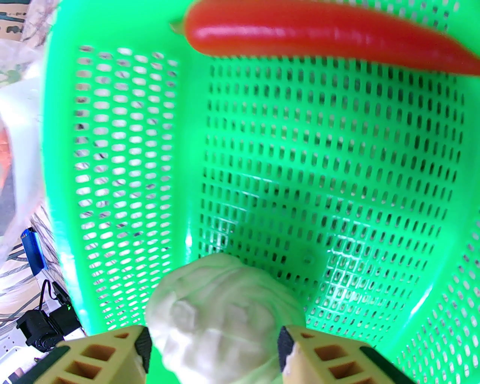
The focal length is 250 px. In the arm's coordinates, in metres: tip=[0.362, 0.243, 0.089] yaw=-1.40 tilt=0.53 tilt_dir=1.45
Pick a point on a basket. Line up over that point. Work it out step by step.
Basket: pixel (338, 188)
Going straight down, the gripper lands at: (283, 233)
Offset right in the picture ≈ 0.030 m
Offset up in the picture ≈ 0.034 m
Picture right, in the arm's axes = (cos(yaw), sin(yaw)) = (cos(-1.40), sin(-1.40)) = (0.170, -0.985)
Picture up, in the arm's axes = (-sin(yaw), cos(yaw)) = (0.985, 0.170)
Move = offset right × picture right + offset up × picture up = 0.030 × (0.170, -0.985) + 0.034 × (0.985, 0.170) = (0.039, -0.024) m
Target = tip + move = (0.362, 0.243) + (0.039, -0.024) = (0.401, 0.219) m
Length of the move = √(0.039² + (-0.024)²) = 0.046 m
Lined up already (within 0.02 m)? 0.046 ≥ 0.02, so no
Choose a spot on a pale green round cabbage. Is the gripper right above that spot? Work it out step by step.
Pale green round cabbage: pixel (224, 300)
Going straight down, the gripper lands at: (283, 233)
Offset right in the picture ≈ -0.010 m
Offset up in the picture ≈ -0.011 m
Picture right, in the arm's axes = (cos(yaw), sin(yaw)) = (cos(-1.40), sin(-1.40)) = (0.170, -0.985)
Picture up, in the arm's axes = (-sin(yaw), cos(yaw)) = (0.985, 0.170)
Move = offset right × picture right + offset up × picture up = -0.010 × (0.170, -0.985) + (-0.011) × (0.985, 0.170) = (-0.013, 0.008) m
Target = tip + move = (0.362, 0.243) + (-0.013, 0.008) = (0.349, 0.251) m
Length of the move = √((-0.013)² + 0.008²) = 0.015 m
Lined up (within 0.02 m)? 0.015 < 0.02, so yes
